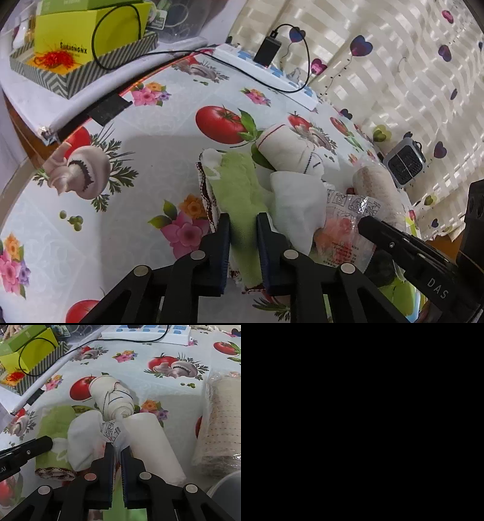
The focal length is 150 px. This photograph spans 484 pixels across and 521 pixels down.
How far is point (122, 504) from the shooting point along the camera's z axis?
0.144 m

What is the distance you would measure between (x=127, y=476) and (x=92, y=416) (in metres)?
0.102

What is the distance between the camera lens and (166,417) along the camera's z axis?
7.90 inches

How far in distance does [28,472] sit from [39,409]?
13.8cm

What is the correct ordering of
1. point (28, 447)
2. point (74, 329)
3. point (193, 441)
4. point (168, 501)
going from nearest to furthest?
point (168, 501) → point (28, 447) → point (193, 441) → point (74, 329)

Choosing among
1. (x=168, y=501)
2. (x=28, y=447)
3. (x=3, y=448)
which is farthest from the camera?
(x=3, y=448)

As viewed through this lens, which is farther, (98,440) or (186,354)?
(186,354)

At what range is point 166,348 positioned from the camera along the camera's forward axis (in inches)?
11.88

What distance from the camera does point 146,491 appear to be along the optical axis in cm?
7.4

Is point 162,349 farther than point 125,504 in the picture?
Yes

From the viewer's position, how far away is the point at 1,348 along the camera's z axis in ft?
1.088

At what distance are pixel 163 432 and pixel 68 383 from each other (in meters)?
0.232

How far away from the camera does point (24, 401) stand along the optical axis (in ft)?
1.044

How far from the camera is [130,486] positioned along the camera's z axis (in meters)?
0.077

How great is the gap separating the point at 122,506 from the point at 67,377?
0.964 ft

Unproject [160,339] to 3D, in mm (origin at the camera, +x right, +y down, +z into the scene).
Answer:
(101, -203, 318)

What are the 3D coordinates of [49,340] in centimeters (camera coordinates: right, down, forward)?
(-22.9, -26.1, 38.5)

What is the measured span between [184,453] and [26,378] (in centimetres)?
40.5

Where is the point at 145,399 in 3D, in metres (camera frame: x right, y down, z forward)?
(0.039, -0.037, 0.228)

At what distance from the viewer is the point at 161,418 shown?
201 mm

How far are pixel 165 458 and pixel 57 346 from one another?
0.477 metres

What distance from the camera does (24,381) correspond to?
0.334 meters

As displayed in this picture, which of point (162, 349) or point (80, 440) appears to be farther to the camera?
point (162, 349)
